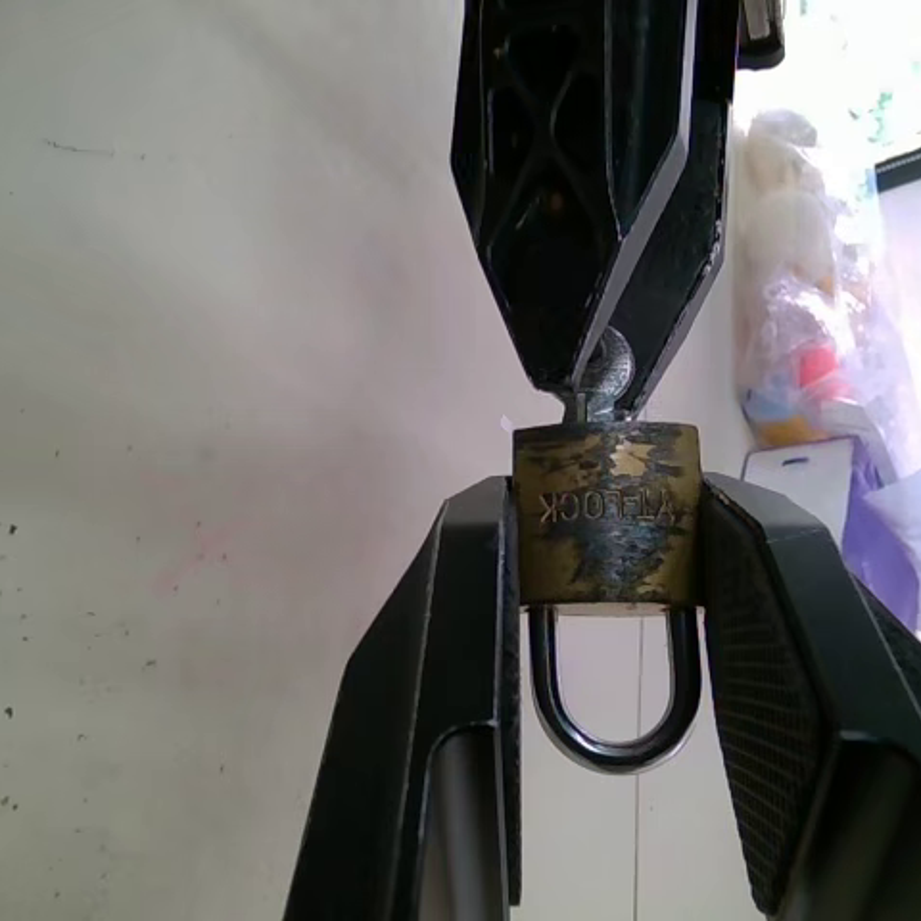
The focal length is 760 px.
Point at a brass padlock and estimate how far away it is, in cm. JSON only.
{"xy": [609, 507], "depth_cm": 9.0}
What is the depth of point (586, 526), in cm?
9.1
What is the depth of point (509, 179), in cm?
9.0
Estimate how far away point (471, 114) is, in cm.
9.3
